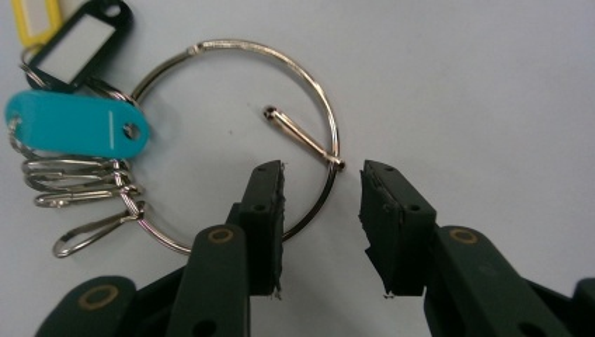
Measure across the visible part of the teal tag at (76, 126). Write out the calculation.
Actual size ≈ 2.2 cm
Edge pixels: (73, 154), (80, 95)
Size in the image = √((80 − 73)² + (154 − 95)²) = 59 px
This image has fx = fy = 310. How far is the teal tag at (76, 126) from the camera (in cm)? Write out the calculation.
Depth = focal length × actual size ÷ size in the image = 310 × 2.2 ÷ 59 = 11.6 cm
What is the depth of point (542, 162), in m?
0.13
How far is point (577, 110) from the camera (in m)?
0.13
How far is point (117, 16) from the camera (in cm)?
12.0
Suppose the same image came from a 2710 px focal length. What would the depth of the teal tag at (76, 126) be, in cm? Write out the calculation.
Depth = focal length × actual size ÷ size in the image = 2710 × 2.2 ÷ 59 = 101.1 cm
